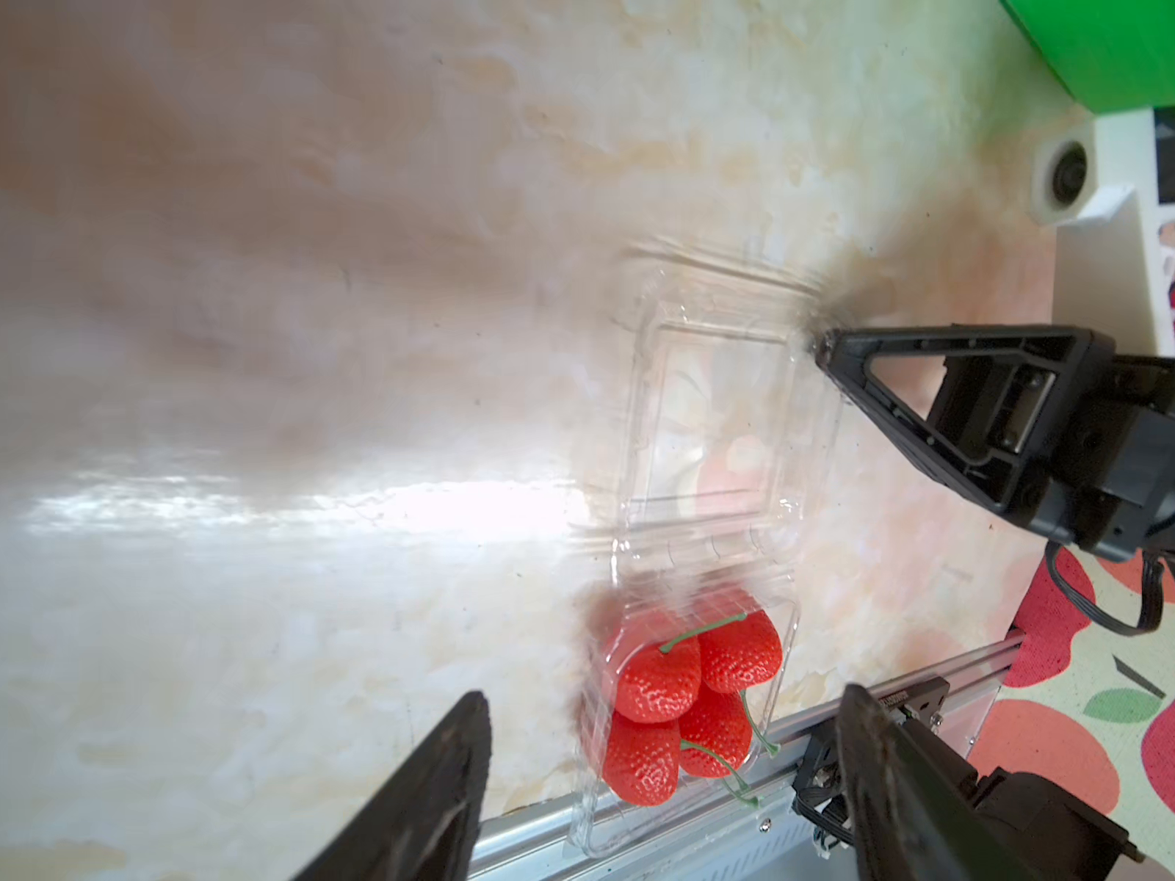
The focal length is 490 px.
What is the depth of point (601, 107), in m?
0.137
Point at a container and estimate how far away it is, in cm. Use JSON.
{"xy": [732, 411], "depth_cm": 20.2}
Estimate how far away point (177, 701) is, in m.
0.127
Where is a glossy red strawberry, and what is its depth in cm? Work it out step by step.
Pixel: (644, 747)
Edge pixels: (636, 804), (646, 724)
Apparent size = √((646 − 636)² + (804 − 724)²) = 81 px
Real size ≈ 2.9 cm
Distance = focal length × real size ÷ apparent size = 490 × 2.9 ÷ 81 = 17.5 cm
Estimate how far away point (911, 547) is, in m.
0.338
